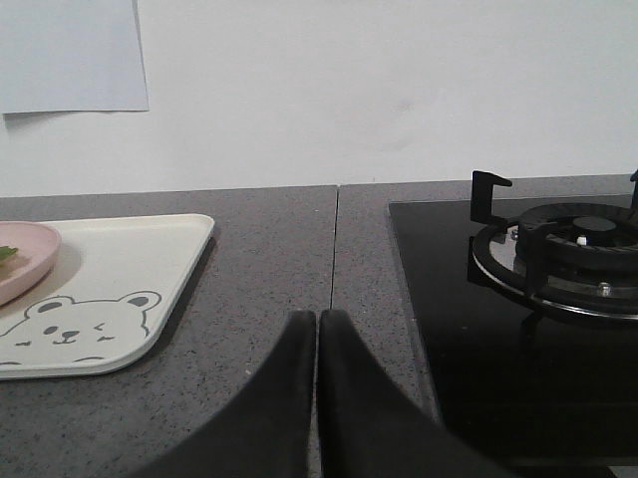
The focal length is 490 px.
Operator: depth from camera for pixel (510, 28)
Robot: Approx. 59.8 cm.
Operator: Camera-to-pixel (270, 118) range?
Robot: Approx. 65.0 cm.
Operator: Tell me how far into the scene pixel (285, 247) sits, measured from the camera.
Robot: Approx. 48.1 cm.
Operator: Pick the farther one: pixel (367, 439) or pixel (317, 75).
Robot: Pixel (317, 75).
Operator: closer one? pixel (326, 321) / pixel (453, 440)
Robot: Pixel (453, 440).
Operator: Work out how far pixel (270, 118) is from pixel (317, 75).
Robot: Approx. 8.2 cm.
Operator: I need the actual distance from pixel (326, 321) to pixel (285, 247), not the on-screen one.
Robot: Approx. 37.2 cm.
